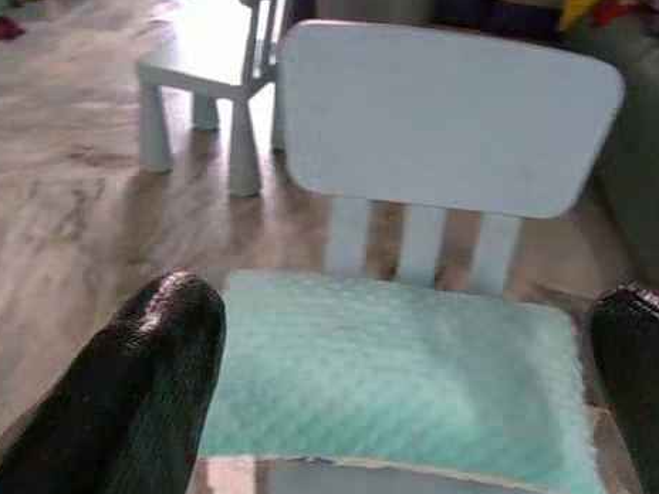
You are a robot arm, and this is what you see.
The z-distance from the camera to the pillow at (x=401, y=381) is 57.9 centimetres.
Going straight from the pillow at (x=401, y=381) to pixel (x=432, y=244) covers 18.9 centimetres.
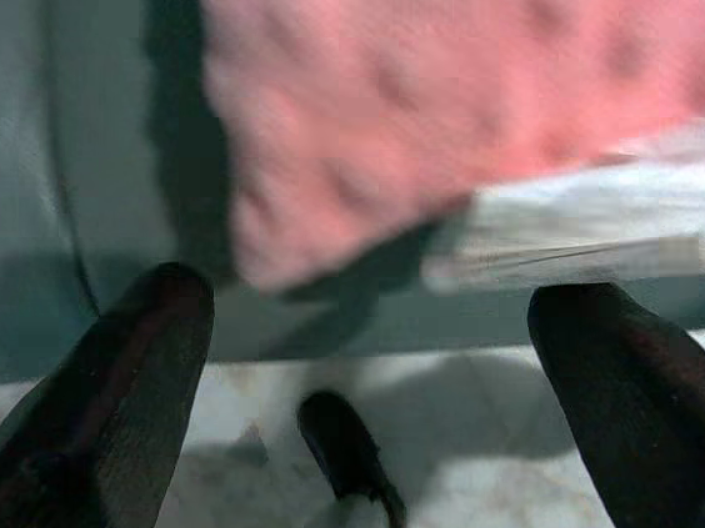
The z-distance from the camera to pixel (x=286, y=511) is 66.0 centimetres.
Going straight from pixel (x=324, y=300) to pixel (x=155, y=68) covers 9.8 centimetres.
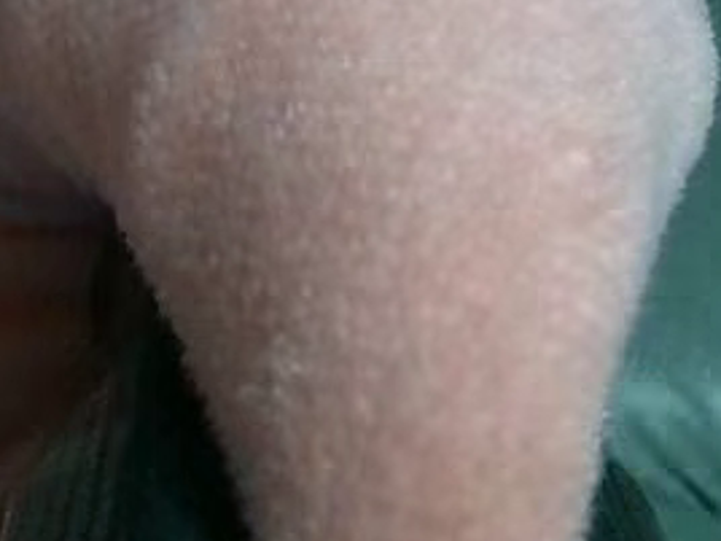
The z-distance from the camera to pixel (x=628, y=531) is 6.6 centimetres.
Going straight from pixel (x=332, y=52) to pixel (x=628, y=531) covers 3.1 centimetres.
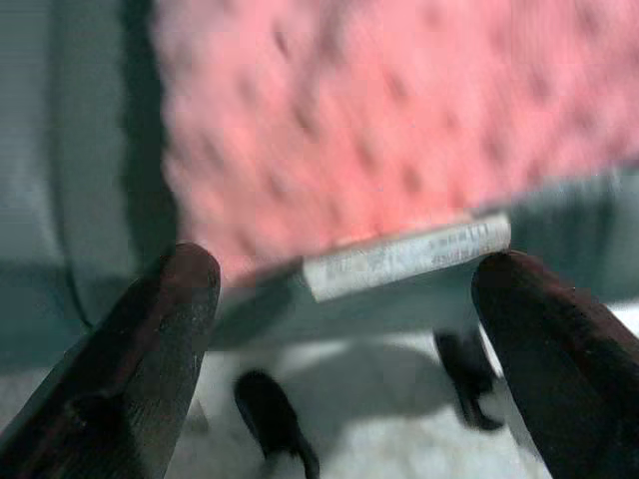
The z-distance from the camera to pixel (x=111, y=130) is 19.9 centimetres.
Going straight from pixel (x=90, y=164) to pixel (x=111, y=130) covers 1.9 centimetres.
